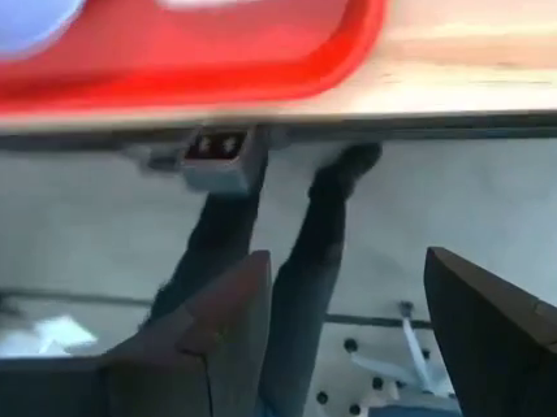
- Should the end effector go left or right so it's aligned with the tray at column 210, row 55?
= left
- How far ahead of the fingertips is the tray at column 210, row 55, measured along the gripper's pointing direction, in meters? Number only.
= 0.195
